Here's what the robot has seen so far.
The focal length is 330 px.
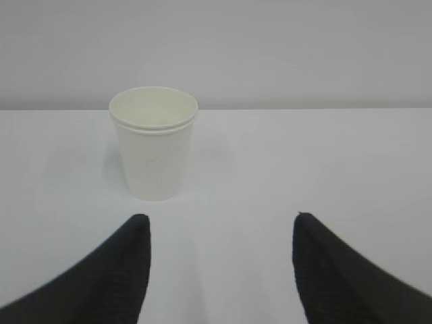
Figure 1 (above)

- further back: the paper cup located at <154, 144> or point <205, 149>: point <205, 149>
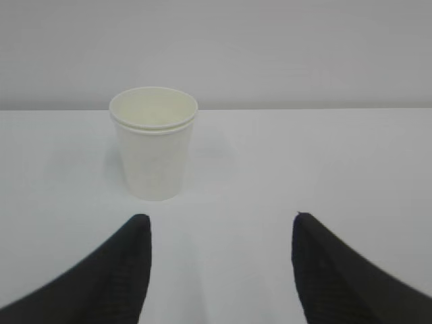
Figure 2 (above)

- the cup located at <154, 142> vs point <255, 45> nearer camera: the cup located at <154, 142>
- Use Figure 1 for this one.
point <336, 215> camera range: 307mm
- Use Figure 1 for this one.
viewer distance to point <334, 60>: 473mm
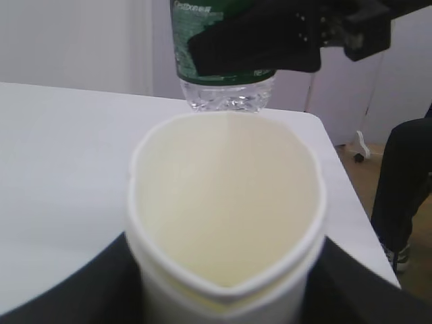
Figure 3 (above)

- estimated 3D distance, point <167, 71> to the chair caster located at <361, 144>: 1204mm
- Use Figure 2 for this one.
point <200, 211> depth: 297mm
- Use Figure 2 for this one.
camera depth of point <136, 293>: 97mm
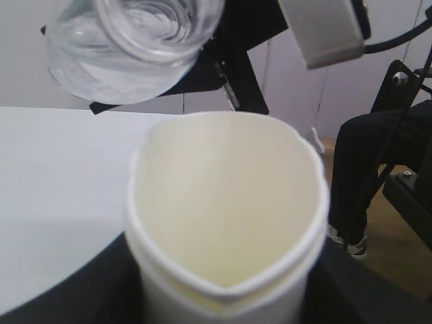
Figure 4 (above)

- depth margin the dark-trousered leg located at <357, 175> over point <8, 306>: 820mm
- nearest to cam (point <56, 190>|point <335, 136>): point <56, 190>
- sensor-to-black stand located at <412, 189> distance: 315mm
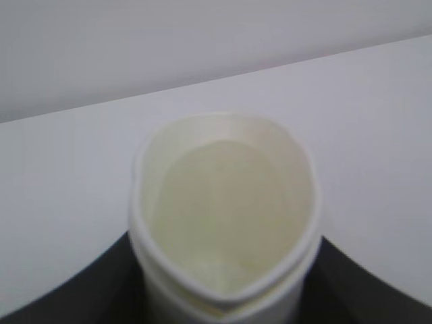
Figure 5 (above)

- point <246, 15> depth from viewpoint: 357mm
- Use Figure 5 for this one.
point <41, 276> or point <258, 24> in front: point <41, 276>
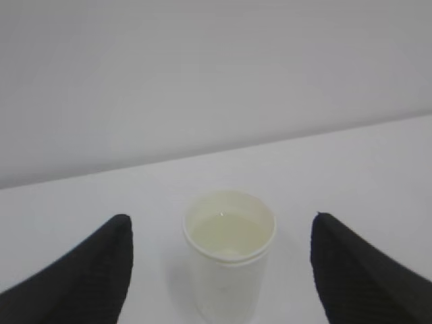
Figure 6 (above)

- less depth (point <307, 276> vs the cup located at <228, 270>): the cup located at <228, 270>
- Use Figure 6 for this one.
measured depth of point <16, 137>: 422mm
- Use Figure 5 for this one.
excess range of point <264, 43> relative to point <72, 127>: 105mm
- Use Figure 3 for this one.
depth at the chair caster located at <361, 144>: 1973mm
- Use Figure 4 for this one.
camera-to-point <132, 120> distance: 491mm
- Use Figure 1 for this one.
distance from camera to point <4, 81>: 421mm
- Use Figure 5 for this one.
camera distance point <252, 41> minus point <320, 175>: 160mm
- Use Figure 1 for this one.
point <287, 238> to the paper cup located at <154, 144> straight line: 135mm
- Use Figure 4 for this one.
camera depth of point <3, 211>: 301mm
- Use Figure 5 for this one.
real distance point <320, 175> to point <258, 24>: 218mm
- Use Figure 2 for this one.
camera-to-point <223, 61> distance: 450mm
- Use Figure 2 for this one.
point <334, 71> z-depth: 486mm
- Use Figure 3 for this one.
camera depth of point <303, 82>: 1739mm
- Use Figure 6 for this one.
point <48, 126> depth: 426mm
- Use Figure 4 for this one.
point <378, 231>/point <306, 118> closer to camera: point <378, 231>
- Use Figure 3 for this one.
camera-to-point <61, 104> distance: 495mm
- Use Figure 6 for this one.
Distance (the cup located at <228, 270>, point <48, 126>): 322mm
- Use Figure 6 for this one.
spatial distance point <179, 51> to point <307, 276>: 297mm
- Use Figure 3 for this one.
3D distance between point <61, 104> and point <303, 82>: 1448mm
